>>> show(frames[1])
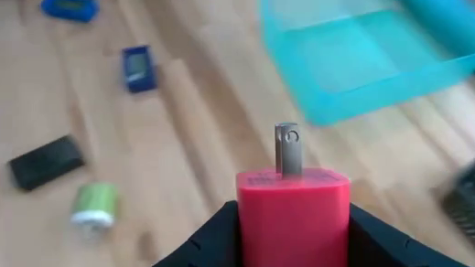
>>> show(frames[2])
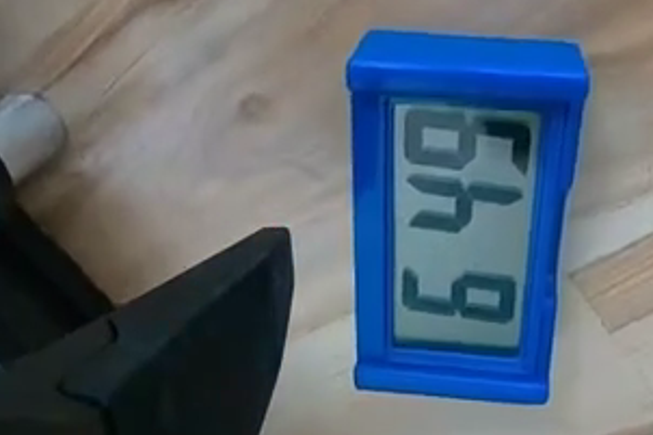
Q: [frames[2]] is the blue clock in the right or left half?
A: Right.
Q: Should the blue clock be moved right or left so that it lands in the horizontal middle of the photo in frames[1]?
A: Right.
